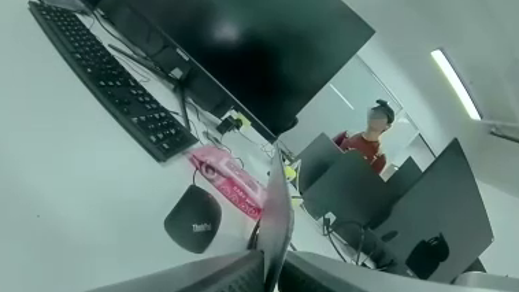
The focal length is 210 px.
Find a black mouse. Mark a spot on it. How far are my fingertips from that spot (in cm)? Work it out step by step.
Where the fingertips would meet: at (286, 244), depth ≈ 11.0 cm
Black mouse: at (195, 218), depth ≈ 20.3 cm
Ahead = object depth - fingertip depth = 20.3 - 11.0 = 9.3 cm
Right of the fingertips ≈ -8.8 cm
Down from the fingertips ≈ 1.9 cm
Distance = √(ahead² + right² + down²) = √(9.3² + (-8.8)² + 1.9²) = 12.9 cm
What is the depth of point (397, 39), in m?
3.094
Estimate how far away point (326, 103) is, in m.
3.297
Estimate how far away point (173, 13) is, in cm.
46.7
